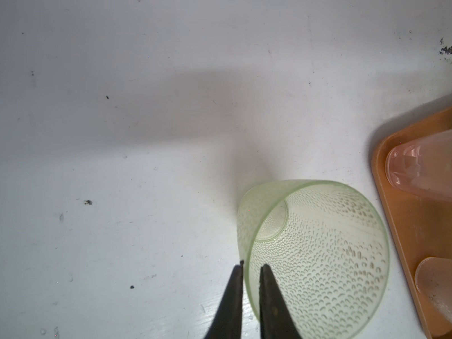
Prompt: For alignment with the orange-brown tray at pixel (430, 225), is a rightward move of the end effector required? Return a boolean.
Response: true

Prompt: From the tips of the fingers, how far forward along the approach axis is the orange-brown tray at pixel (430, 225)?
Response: approximately 122mm

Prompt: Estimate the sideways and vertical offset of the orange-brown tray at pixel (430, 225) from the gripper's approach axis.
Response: right: 232mm, down: 87mm

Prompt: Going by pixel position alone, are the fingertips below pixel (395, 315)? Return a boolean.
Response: false

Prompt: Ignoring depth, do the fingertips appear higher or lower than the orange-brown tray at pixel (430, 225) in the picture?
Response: lower

